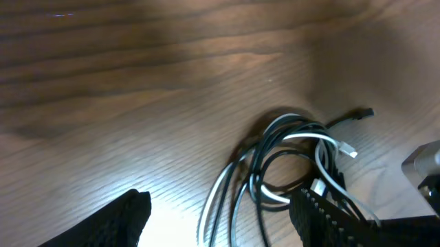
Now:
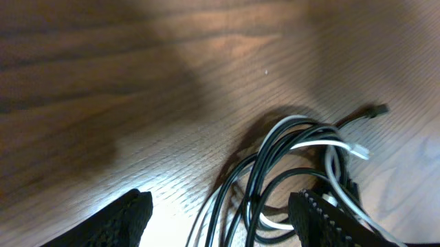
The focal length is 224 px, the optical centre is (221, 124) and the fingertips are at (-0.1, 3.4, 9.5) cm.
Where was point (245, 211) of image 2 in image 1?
[249, 181]
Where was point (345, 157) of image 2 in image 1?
[333, 151]
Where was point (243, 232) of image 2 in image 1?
[248, 200]
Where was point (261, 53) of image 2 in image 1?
[267, 66]
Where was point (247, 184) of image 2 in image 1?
[250, 162]
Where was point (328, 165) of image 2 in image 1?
[318, 156]
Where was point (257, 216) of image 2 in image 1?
[259, 186]
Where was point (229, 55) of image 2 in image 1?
[243, 67]
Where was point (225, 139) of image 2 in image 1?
[237, 128]
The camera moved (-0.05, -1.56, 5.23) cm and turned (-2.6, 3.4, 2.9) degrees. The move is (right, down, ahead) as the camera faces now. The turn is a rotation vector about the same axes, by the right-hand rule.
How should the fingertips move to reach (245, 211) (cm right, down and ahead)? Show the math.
In image 1: (249, 181)
Lens distortion: small
Corrected for the turn = (249, 181) rotated by (2.6, -3.4, -2.9) degrees = (238, 169)
Shift in y = 169 − 211 = -42 px
Pixels from centre = 169 − 124 = 45 px
Depth = (focal length × move down − pixels from centre × move ahead) ÷ shift = (224 × (-1.56) − 45 × 5.23) ÷ (-42) = (-349.44 − 235.35) ÷ (-42) = -584.79 ÷ (-42) = 13.9 cm
Right of the camera = (x − centre x) × depth ÷ focal length = (245 − 221) × 13.9 ÷ 224 = 1.5 cm
Down from the camera = (y − centre y) × depth ÷ focal length = (211 − 124) × 13.9 ÷ 224 = 5.4 cm
From the fingertips = (right, down, depth) − fingertips = (1.5, 5.4, 13.9) − (-0.1, 3.4, 9.5) = (1.6, 2.0, 4.4) cm
If I closed now, would that point be between the fingertips? no
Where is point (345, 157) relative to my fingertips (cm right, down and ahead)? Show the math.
In image 1: (333, 151)
Lens distortion: small
Corrected for the turn = (333, 151) rotated by (2.6, -3.4, -2.9) degrees = (317, 135)
Shift in x = 317 − 345 = -28 px
Pixels from centre = 317 − 221 = 96 px
Depth = (focal length × move right − pixels from centre × move ahead) ÷ shift = (224 × (-0.05) − 96 × 5.23) ÷ (-28) = (-11.2 − 502.08) ÷ (-28) = -513.28 ÷ (-28) = 18.3 cm
Right of the camera = (x − centre x) × depth ÷ focal length = (345 − 221) × 18.3 ÷ 224 = 10.1 cm
Down from the camera = (y − centre y) × depth ÷ focal length = (157 − 124) × 18.3 ÷ 224 = 2.7 cm
From the fingertips = (right, down, depth) − fingertips = (10.1, 2.7, 18.3) − (-0.1, 3.4, 9.5) = (10.2, -0.7, 8.8) cm
If I closed now, would that point be between the fingertips? no
